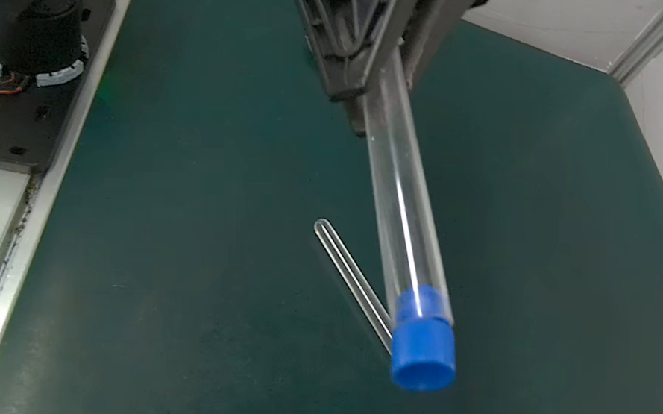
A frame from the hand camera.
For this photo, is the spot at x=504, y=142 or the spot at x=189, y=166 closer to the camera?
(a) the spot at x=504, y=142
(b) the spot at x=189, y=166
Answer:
b
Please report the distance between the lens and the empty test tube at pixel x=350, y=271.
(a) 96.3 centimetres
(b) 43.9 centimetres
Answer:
b
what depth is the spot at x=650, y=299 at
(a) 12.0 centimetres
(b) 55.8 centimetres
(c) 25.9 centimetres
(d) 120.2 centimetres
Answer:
b
